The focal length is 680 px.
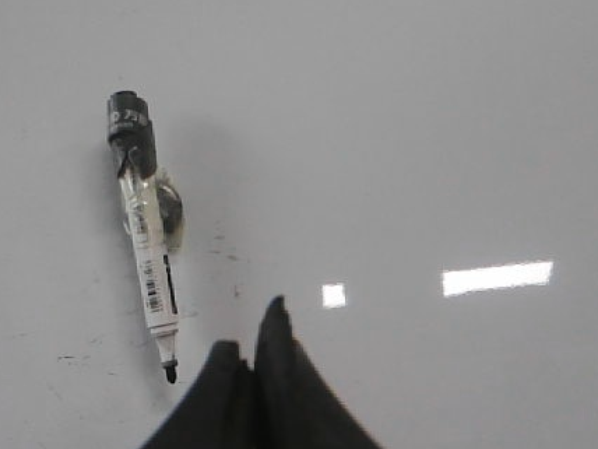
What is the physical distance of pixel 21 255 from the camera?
1.094 feet

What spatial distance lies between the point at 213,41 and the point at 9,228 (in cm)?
14.1

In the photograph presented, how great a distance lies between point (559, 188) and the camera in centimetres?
34.9

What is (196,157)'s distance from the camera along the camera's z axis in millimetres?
347

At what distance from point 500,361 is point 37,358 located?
0.733 feet

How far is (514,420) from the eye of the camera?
12.99 inches

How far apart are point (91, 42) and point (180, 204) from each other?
9.9 centimetres

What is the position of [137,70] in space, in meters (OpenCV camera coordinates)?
(-0.084, -0.080, 0.352)

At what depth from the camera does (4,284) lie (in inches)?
13.02

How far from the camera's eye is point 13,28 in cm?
35.2

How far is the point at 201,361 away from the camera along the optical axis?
13.00 inches

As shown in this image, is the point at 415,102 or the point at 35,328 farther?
the point at 415,102

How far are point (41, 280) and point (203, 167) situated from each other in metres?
0.098

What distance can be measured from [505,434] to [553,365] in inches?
1.58

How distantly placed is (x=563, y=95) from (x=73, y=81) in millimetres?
250

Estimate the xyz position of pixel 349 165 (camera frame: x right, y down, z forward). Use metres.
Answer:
(0.026, -0.030, 0.349)

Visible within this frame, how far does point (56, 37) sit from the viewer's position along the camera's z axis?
352 millimetres

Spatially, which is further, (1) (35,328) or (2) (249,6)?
(2) (249,6)

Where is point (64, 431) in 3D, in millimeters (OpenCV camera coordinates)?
(-112, 99, 322)

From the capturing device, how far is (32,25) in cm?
35.3

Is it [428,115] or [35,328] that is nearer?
[35,328]
